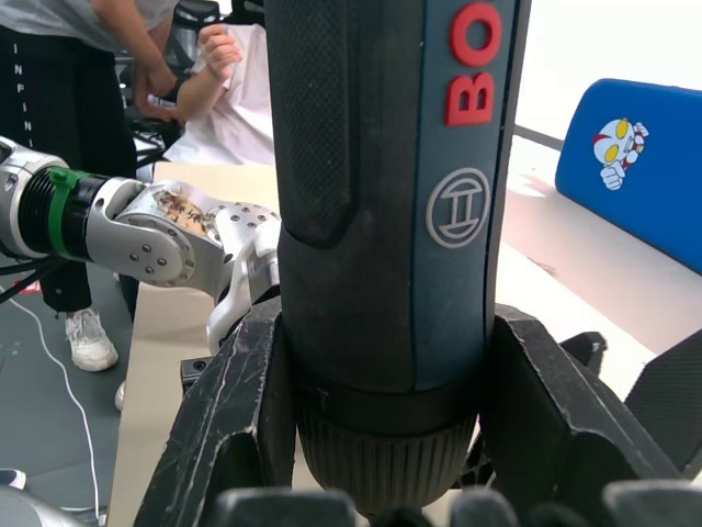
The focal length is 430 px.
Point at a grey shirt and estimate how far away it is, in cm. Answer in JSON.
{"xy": [35, 17], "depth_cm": 93.3}
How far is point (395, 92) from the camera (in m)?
0.054
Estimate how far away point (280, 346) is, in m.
0.075
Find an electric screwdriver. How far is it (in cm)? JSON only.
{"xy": [393, 92], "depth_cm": 5.4}
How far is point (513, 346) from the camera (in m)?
0.070
